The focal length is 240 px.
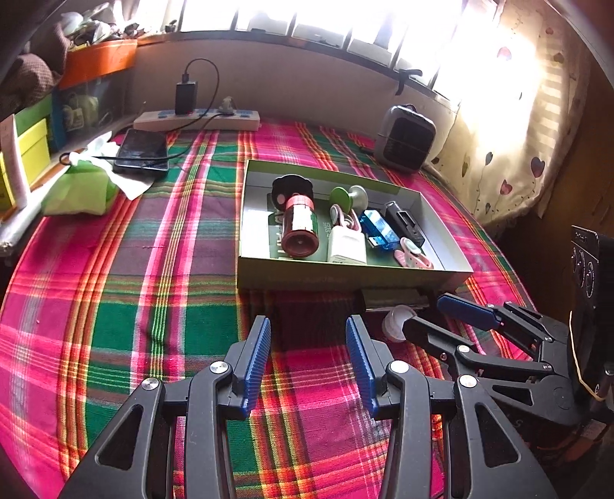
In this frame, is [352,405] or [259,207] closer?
[352,405]

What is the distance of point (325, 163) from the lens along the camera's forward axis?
1.200 ft

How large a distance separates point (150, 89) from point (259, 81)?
0.284m

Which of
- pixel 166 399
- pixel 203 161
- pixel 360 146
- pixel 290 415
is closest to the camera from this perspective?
pixel 166 399

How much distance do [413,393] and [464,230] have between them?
0.406 meters

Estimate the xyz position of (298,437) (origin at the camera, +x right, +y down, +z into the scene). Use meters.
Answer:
(-0.004, 0.105, 0.113)

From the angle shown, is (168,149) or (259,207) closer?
(259,207)

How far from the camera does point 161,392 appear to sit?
0.198 feet

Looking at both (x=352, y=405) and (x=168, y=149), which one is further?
(x=168, y=149)

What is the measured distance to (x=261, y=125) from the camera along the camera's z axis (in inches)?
17.17

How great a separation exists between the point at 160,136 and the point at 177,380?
0.372 metres

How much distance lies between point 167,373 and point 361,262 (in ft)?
0.554

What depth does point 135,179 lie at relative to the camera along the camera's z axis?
20.8cm

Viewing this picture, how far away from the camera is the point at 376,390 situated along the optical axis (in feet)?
0.231

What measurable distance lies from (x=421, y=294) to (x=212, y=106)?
0.585m

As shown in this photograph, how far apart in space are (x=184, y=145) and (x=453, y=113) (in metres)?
0.745

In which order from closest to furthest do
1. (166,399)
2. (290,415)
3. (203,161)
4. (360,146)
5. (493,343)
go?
(166,399), (290,415), (493,343), (203,161), (360,146)

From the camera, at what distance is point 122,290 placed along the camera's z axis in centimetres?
14.1

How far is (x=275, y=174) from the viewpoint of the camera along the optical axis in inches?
10.09

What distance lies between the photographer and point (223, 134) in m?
0.363

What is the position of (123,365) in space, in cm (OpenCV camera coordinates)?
(-11.9, 6.8, 10.8)

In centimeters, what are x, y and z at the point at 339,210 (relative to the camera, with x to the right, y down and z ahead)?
(3.4, -5.2, 24.2)

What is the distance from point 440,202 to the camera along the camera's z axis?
413mm
